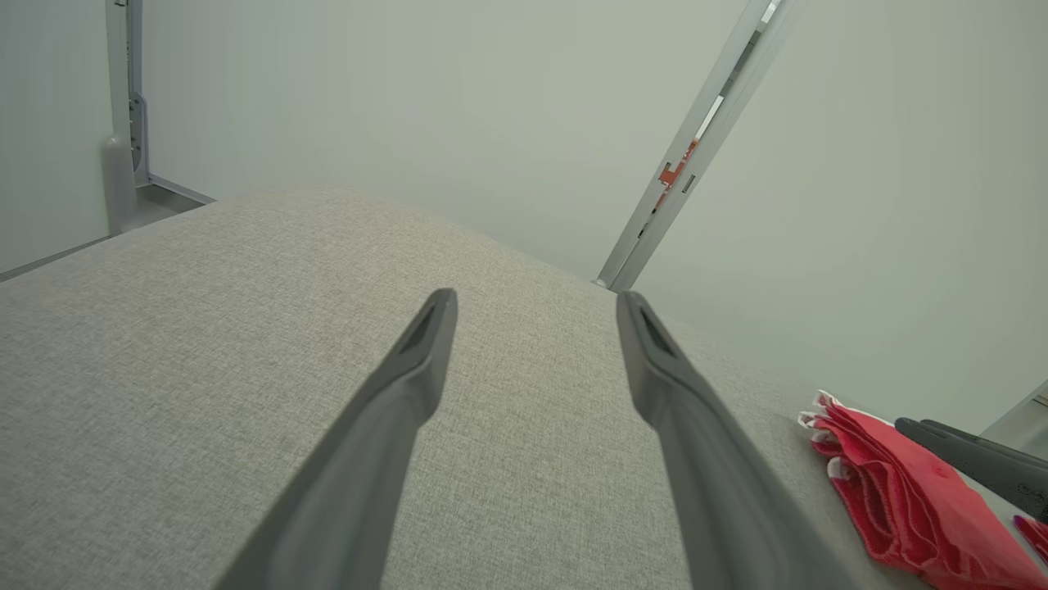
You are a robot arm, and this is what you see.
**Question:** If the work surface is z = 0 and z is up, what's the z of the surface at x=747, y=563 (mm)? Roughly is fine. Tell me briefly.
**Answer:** Its height is 154 millimetres.

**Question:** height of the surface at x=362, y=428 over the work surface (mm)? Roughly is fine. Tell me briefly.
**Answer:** Its height is 139 millimetres.

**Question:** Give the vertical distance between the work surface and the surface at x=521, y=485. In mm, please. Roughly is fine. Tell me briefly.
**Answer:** Its height is 0 millimetres.

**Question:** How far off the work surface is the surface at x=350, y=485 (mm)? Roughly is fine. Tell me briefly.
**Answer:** It's 138 millimetres up.

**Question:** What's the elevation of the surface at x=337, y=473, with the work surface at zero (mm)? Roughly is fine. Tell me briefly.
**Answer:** Its height is 138 millimetres.

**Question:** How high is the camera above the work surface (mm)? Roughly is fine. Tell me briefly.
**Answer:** The camera is at 198 millimetres.

